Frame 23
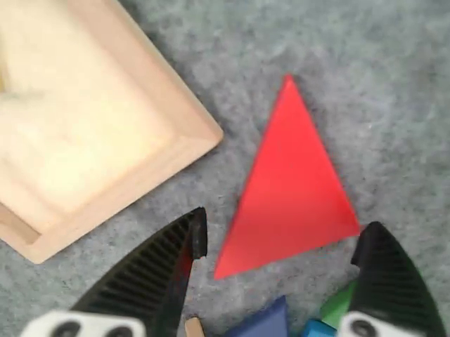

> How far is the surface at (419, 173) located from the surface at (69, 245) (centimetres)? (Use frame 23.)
16.3
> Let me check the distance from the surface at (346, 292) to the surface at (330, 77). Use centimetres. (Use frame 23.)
10.0
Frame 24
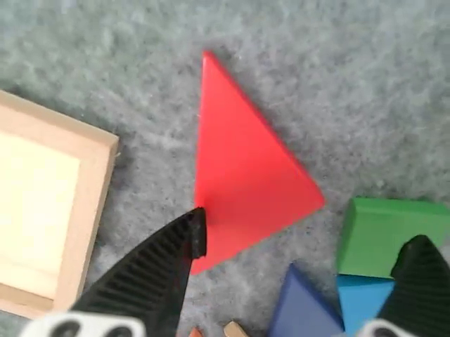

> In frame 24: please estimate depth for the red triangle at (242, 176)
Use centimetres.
11.8
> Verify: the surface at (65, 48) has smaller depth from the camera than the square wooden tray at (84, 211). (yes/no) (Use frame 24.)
yes
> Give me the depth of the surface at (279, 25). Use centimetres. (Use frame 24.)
9.8
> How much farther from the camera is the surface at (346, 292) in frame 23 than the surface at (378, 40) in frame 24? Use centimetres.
5.0
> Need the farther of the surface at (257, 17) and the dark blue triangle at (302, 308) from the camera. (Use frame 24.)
dark blue triangle at (302, 308)
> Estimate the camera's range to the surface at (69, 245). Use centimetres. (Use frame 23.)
16.2
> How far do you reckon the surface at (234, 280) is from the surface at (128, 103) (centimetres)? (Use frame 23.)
10.0
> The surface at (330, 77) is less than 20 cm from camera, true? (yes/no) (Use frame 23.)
yes
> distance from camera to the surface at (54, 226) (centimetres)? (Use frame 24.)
14.2
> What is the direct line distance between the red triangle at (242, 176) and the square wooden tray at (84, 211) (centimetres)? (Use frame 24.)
6.5
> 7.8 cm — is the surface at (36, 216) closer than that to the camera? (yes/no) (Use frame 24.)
no
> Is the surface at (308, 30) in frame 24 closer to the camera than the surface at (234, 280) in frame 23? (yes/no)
yes
